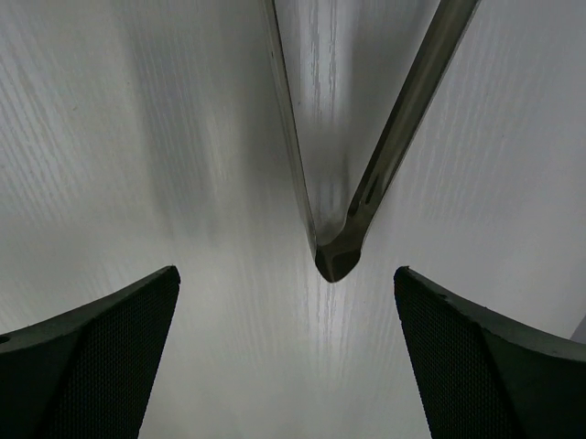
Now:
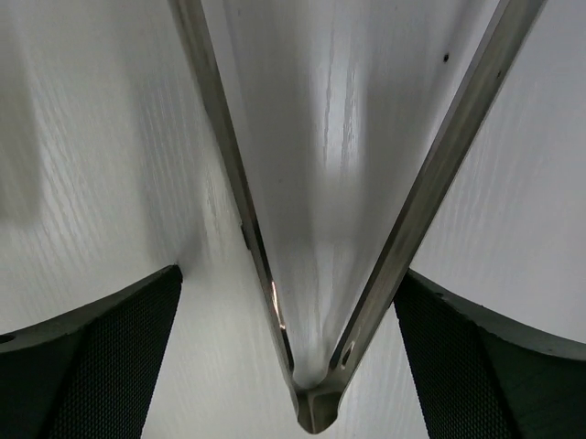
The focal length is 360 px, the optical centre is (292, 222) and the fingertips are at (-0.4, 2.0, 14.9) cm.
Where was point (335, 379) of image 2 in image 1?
[355, 226]
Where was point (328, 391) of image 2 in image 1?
[345, 251]
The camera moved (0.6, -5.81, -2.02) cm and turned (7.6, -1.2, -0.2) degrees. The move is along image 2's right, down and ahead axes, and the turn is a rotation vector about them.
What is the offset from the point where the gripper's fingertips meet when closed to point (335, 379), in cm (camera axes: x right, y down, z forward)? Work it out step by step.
Match in image 1: (355, 226)
Lens distortion: small
Corrected for the turn = (355, 226) rotated by (-7.6, 1.2, 0.2) degrees = (363, 274)
Shift in y = 274 - 379 = -105 px
Pixels from centre = 274 - 222 = 52 px
Depth = (focal length × move down - pixels from centre × move ahead) / shift = (360 × (-5.81) - 52 × (-2.02)) / (-105) = (-2091.6 - (-105.04)) / (-105) = -1986.56 / (-105) = 18.9 cm
Right of the camera = (x - centre x) × depth / focal length = (335 - 292) × 18.9 / 360 = 2.3 cm
Down from the camera = (y - centre y) × depth / focal length = (379 - 222) × 18.9 / 360 = 8.2 cm
From the fingertips = (right, down, depth) - fingertips = (2.3, 8.2, 18.9) - (-0.4, 2.0, 14.9) = (2.7, 6.2, 4.0) cm
Would the fingertips close on that exact spot? no
